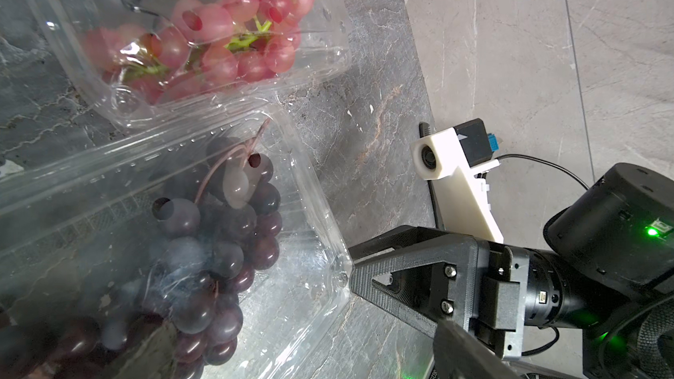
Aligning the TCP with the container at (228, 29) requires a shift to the left.
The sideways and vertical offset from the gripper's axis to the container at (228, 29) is 2 in left and 4 in up.
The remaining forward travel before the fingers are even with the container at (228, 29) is 4 in.
